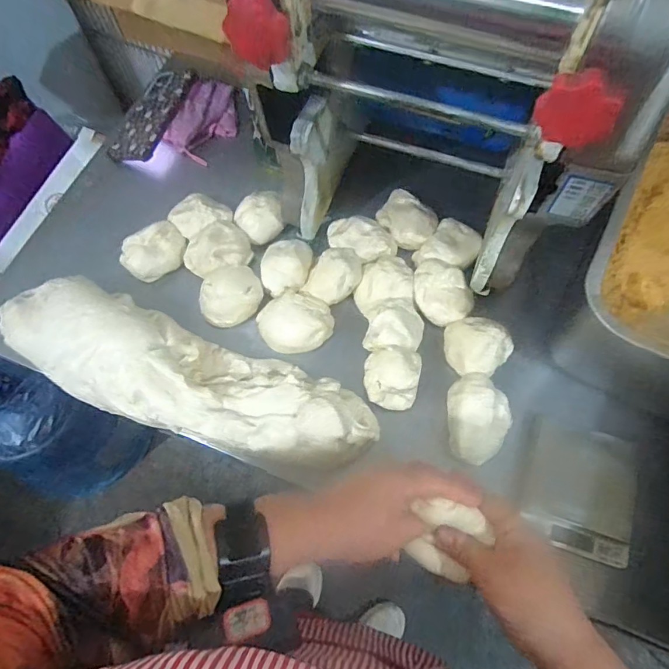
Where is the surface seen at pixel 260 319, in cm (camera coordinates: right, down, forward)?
(-8.7, -1.8, 54.5)

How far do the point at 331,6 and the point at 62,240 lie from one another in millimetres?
466

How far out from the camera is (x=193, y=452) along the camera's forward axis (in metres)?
1.29

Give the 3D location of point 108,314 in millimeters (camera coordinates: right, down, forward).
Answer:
(-243, -21, 496)

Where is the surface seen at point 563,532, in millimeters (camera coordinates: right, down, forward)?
(229, 198, 463)

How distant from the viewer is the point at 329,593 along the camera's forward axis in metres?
1.15

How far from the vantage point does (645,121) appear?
0.30m

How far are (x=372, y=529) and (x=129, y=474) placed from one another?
1.09 m

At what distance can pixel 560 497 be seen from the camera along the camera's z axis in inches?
18.47

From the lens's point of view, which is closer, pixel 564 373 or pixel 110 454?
pixel 564 373

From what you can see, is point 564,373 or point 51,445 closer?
point 564,373

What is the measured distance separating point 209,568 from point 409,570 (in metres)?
1.02

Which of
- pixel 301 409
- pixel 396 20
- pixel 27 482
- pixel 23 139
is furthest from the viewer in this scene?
pixel 27 482

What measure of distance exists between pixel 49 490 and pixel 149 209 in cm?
76.3

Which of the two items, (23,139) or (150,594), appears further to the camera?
(23,139)

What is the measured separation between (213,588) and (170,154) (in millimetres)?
574

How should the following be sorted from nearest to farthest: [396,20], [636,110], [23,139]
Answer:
1. [636,110]
2. [396,20]
3. [23,139]

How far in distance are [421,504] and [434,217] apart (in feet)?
1.17

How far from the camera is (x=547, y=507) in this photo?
1.540 ft

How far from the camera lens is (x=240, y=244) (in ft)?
1.89

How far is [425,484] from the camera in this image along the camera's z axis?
345 millimetres

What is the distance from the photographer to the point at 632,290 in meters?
0.47

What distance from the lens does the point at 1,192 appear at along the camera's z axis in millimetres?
849
